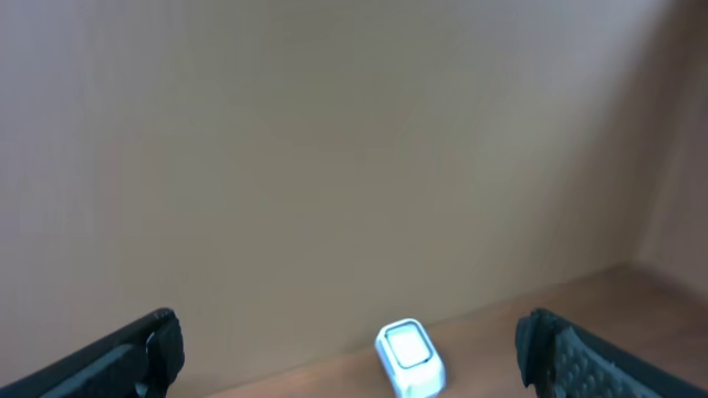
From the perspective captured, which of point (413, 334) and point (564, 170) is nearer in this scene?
point (413, 334)

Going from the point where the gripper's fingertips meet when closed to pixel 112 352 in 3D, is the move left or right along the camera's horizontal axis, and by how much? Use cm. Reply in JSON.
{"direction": "left", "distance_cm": 4.7}

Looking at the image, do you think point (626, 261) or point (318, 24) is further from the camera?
point (626, 261)

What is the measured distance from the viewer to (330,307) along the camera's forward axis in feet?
2.31

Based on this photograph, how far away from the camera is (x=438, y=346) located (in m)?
0.76

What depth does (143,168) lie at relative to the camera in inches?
20.25

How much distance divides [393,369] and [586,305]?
1.656ft

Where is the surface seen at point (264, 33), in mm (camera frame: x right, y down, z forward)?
(-128, -237, 508)

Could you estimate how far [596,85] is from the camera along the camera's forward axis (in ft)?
2.33

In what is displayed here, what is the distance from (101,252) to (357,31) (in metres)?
0.51

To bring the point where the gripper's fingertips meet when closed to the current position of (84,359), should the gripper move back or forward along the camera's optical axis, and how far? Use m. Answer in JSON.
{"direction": "back", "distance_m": 0.029}

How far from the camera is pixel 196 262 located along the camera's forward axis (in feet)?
1.92

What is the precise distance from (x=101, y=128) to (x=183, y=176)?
0.12m

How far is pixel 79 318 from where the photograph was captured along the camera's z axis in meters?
0.56

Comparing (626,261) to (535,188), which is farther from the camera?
(626,261)

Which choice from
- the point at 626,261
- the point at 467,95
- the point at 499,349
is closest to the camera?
the point at 467,95

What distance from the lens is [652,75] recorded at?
0.74 m

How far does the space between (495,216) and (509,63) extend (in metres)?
0.30

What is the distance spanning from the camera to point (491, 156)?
693 millimetres

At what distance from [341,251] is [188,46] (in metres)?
0.41

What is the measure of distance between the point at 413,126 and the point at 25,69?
54.1 cm

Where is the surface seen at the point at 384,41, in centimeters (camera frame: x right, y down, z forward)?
(4.6, -24.8, 56.0)

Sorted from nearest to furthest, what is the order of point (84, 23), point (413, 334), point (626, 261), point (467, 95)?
point (84, 23), point (467, 95), point (413, 334), point (626, 261)

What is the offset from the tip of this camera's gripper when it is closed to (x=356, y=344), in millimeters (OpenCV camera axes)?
(5, 274, 667)

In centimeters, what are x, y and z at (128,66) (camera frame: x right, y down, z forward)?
(-30.0, -17.7, 47.2)

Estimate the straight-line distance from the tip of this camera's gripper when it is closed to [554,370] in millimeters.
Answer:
50

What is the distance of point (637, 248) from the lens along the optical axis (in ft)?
3.08
